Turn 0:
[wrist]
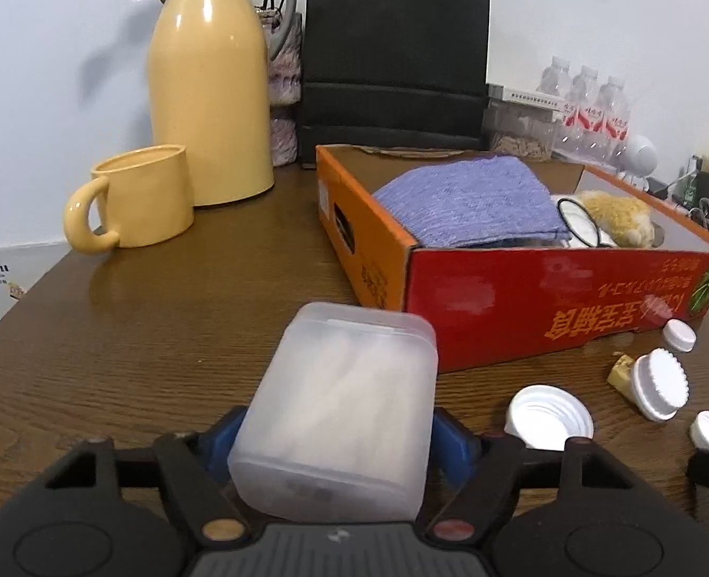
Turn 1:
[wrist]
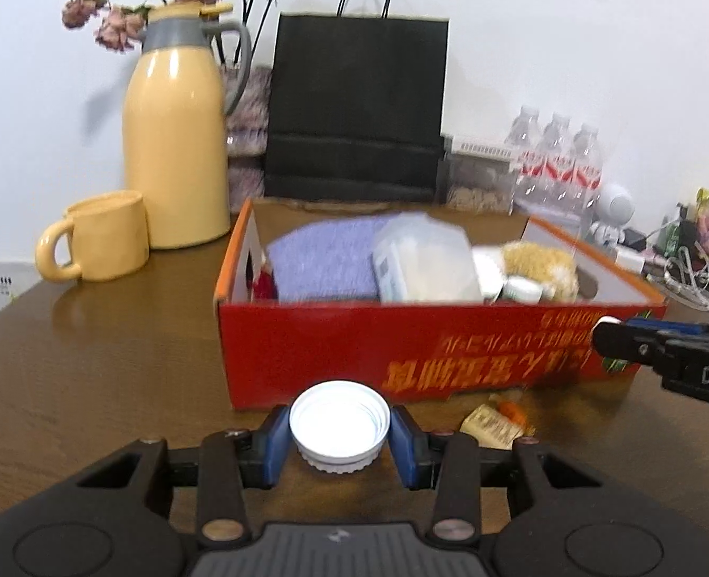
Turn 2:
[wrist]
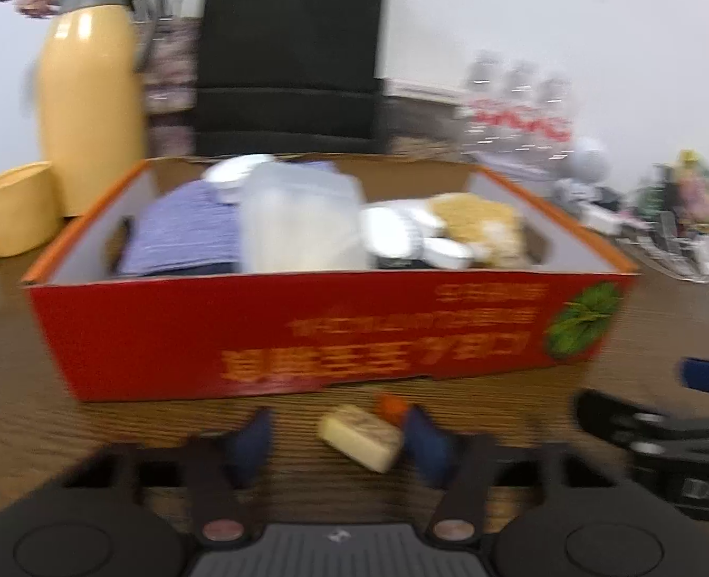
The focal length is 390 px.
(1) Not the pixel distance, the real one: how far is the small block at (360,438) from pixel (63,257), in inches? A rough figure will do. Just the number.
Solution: 6
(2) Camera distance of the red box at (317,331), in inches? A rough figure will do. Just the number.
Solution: 6
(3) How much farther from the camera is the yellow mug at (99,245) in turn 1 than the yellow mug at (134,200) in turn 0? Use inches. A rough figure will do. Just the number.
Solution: 2
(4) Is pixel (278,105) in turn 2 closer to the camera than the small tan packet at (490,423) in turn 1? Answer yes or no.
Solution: No
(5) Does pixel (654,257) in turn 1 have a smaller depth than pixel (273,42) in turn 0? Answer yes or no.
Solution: No
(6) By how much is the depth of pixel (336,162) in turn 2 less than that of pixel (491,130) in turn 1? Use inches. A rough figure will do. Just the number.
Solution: 11
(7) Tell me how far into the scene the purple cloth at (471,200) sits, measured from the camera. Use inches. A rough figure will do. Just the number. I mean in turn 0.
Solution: 9
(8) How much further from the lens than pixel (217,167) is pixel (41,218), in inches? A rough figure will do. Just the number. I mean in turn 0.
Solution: 12
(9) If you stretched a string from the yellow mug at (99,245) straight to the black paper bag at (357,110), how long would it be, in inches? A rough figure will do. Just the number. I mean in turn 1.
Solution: 15
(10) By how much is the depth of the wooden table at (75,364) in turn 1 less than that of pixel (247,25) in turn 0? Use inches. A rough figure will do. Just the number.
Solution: 4
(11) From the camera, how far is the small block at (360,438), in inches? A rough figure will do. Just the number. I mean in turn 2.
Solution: 6
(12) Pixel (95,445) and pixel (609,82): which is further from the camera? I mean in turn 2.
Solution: pixel (609,82)
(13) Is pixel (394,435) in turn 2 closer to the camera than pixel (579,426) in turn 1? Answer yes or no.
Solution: Yes
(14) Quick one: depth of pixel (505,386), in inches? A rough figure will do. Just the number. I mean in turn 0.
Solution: 7
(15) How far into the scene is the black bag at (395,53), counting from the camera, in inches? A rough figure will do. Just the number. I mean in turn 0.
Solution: 18
